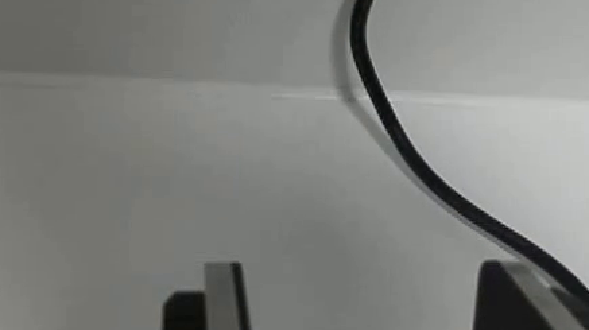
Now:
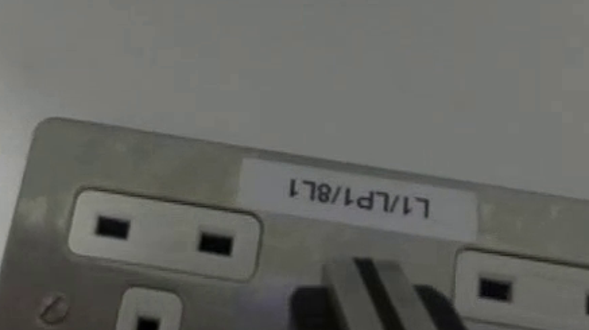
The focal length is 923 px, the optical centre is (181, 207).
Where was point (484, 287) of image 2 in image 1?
out of view
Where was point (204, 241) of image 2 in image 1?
out of view
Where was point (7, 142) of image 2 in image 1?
out of view
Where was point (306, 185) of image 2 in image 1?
out of view
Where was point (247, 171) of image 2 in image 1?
out of view
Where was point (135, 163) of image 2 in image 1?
out of view
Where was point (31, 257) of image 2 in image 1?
out of view
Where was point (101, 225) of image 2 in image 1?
out of view
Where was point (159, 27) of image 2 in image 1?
out of view
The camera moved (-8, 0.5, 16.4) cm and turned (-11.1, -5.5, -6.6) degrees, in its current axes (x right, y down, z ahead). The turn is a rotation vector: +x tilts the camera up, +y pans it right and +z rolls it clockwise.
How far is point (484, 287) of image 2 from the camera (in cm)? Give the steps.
In image 1: out of view, so can't triangulate
Depth ~ 19.1 cm
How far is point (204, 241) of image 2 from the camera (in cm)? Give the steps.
In image 1: out of view, so can't triangulate
Depth ~ 19.5 cm
